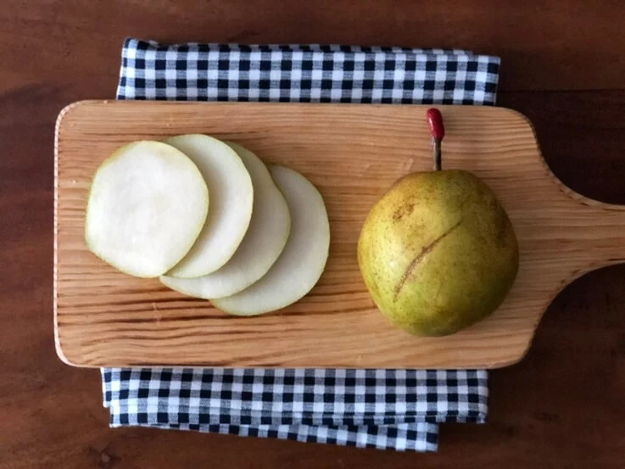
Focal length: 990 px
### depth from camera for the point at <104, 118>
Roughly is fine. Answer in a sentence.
I'd estimate 21 in.

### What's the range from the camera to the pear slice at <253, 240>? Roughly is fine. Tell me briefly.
Roughly 20 in.

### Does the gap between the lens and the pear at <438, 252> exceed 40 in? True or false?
false

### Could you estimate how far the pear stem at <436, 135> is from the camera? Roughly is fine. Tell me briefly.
Somewhere near 20 in.

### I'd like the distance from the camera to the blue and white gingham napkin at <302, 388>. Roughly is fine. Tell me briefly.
Roughly 21 in from the viewpoint.

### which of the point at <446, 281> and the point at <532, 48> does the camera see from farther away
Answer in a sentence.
That's the point at <532, 48>.

